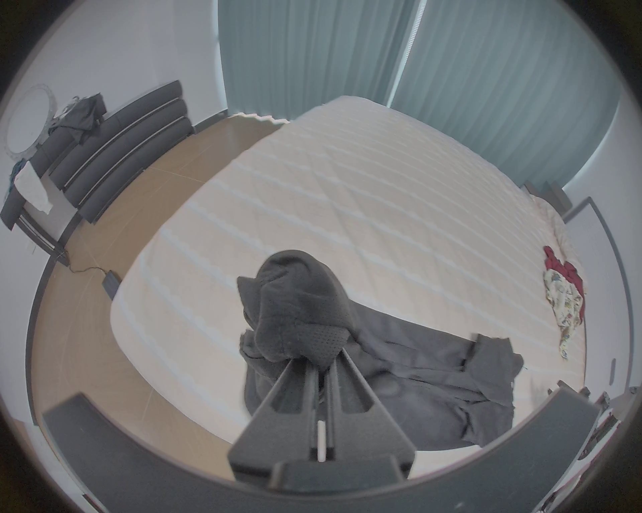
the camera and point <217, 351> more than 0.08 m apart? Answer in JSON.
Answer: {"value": true}
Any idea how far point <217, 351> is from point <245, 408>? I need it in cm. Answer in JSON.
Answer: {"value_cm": 8.6}
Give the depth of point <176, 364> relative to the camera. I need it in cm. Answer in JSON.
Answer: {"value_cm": 17.5}
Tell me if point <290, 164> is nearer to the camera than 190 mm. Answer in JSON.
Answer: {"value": false}
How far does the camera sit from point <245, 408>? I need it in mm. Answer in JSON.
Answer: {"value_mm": 168}
